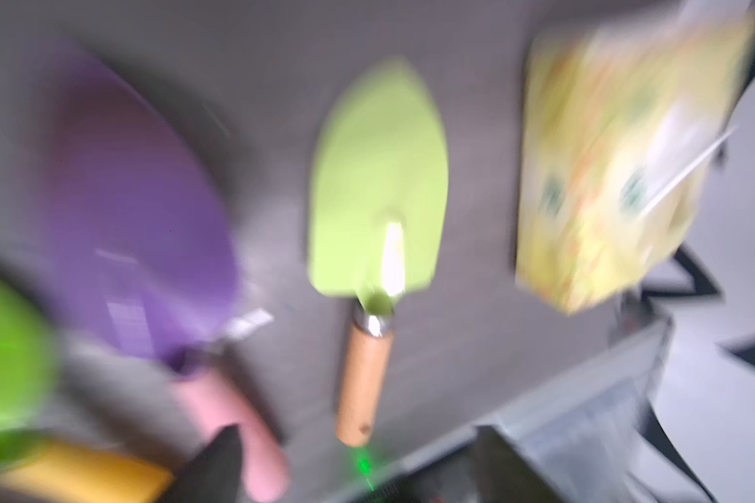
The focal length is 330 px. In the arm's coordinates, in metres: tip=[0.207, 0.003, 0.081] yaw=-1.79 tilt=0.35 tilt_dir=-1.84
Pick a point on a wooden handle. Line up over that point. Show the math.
Wooden handle: at (367, 356)
Spot straight below the gripper: (312, 282)
Offset right in the picture: about 0.023 m
Offset up in the picture: about -0.040 m
Picture right, in the arm's axes = (cos(yaw), sin(yaw)) = (cos(-1.79), sin(-1.79)) = (-0.217, -0.976)
Picture up, in the arm's axes = (-sin(yaw), cos(yaw)) = (0.976, -0.217)
Move = offset right * picture right + offset up * picture up = 0.023 * (-0.217, -0.976) + (-0.040) * (0.976, -0.217) = (-0.044, -0.014) m
Goal = tip + move = (0.207, 0.003) + (-0.044, -0.014) = (0.163, -0.011) m
Distance to move = sqrt((-0.044)^2 + (-0.014)^2) = 0.046 m
Lined up to begin with (within 0.02 m)? 0.046 >= 0.02, so no
